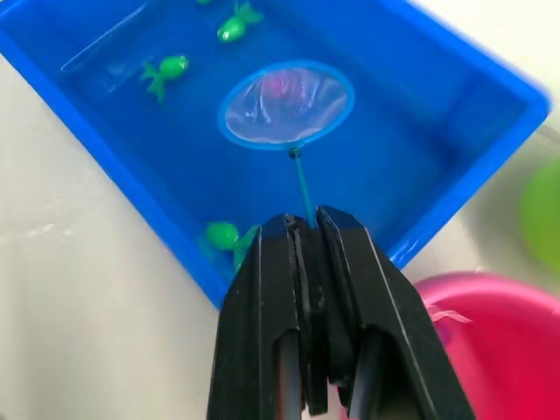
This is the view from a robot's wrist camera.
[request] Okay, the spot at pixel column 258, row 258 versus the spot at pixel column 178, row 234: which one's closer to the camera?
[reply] Going with the spot at pixel column 258, row 258.
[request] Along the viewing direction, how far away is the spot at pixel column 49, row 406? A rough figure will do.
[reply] Depth: 23 centimeters.
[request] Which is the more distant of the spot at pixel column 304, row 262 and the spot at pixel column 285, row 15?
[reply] It's the spot at pixel column 285, row 15.
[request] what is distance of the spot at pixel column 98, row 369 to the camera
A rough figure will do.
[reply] 24 centimeters from the camera.
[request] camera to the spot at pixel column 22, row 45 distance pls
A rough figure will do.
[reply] About 24 centimeters from the camera.
